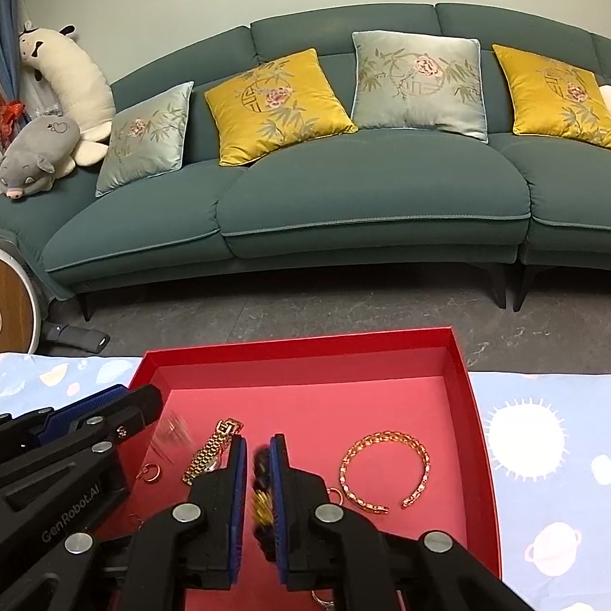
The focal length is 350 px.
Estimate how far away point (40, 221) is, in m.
1.024
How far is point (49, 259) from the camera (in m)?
1.016
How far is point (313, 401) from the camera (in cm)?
26.2
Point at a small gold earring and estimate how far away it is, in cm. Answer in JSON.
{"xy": [150, 472], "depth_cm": 25.3}
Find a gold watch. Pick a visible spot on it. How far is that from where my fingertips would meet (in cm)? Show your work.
Where the fingertips would meet: at (259, 449), depth ≈ 12.9 cm
Gold watch: at (211, 450), depth ≈ 24.8 cm
Forward = object depth - fingertip depth = 24.8 - 12.9 = 11.9 cm
Right of the fingertips ≈ -3.4 cm
Down from the fingertips ≈ 3.4 cm
Distance = √(forward² + right² + down²) = √(11.9² + (-3.4)² + 3.4²) = 12.8 cm
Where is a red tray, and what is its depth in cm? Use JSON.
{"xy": [476, 439], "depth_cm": 16.1}
